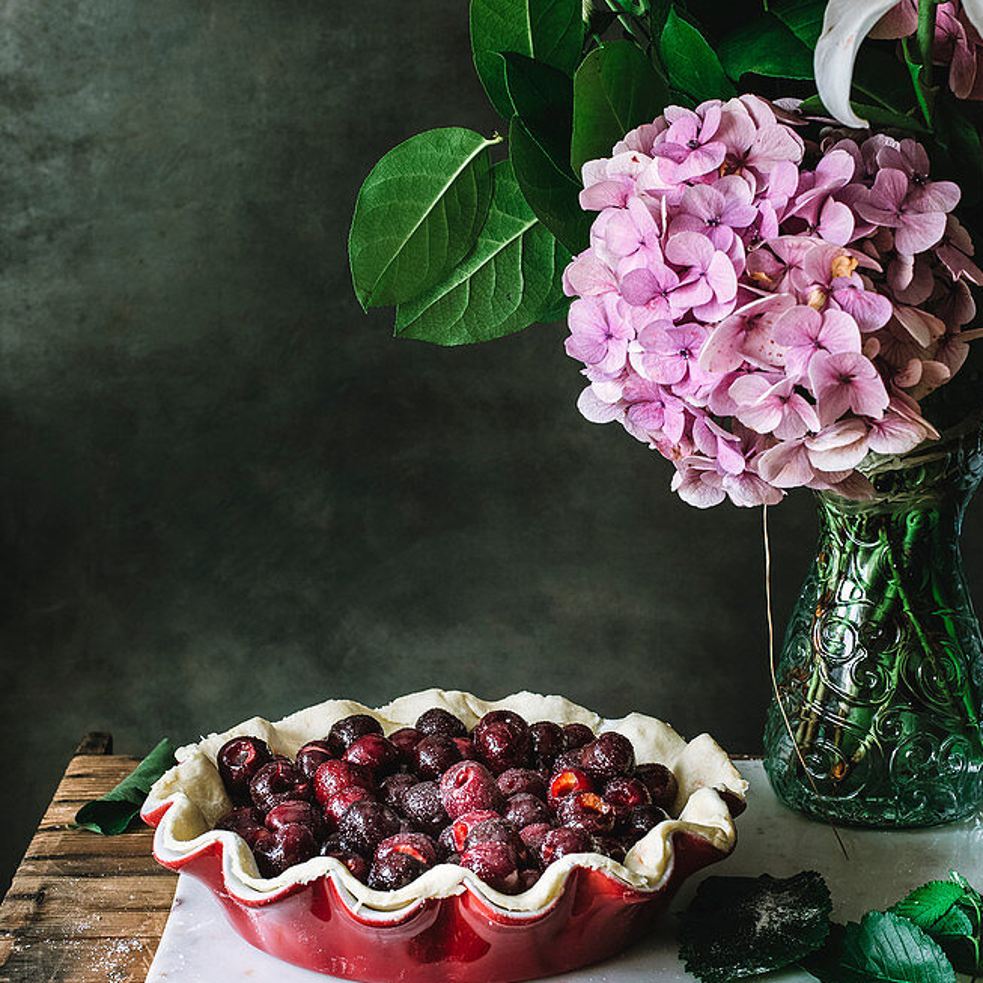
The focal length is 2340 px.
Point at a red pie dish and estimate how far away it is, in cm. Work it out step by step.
Position in the image: (446, 833)
Endpoints: (152, 843), (735, 828)
Size in pixels = sqrt((735 - 152)^2 + (843 - 828)^2) = 583 px
Real size: about 28.0 cm
Depth = focal length * real size / size in pixels = 2340 * 28.0 / 583 = 112.4 cm
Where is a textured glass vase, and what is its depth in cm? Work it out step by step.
Position in the image: (891, 648)
Endpoints: (858, 822), (925, 402)
Size in pixels = sqrt((925 - 858)^2 + (822 - 402)^2) = 425 px
Real size: about 22.7 cm
Depth = focal length * real size / size in pixels = 2340 * 22.7 / 425 = 125.0 cm
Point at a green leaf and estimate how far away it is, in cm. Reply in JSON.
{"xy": [526, 5], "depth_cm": 111.6}
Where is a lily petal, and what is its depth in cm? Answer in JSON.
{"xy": [870, 9], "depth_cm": 93.9}
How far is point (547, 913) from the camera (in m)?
1.07
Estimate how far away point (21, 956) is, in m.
1.18
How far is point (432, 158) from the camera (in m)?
1.16
